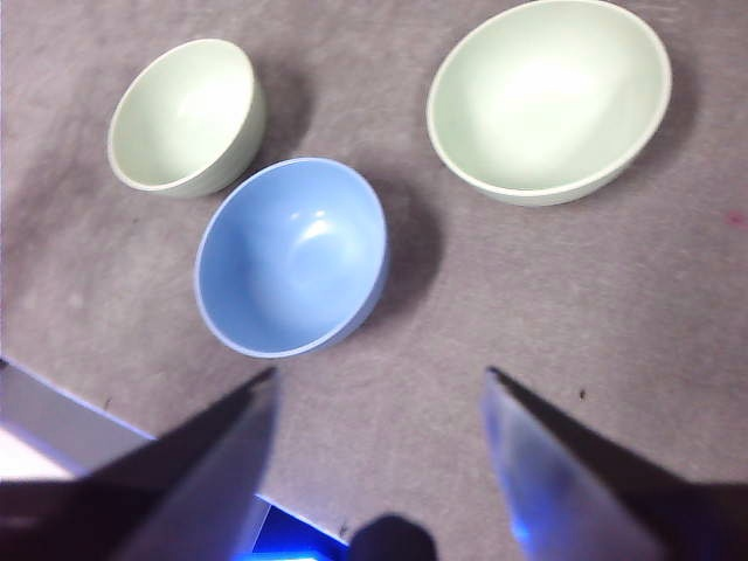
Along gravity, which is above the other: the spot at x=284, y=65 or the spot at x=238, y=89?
spot at x=238, y=89
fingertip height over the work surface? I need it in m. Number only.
0.201
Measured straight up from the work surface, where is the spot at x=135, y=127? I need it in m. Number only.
0.041
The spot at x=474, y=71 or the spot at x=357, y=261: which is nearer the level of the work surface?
spot at x=357, y=261
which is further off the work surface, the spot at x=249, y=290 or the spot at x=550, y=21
spot at x=550, y=21
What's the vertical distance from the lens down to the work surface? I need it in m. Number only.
0.328
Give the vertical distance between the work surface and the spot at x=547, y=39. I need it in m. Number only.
0.034
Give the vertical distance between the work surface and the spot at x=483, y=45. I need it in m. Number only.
0.044
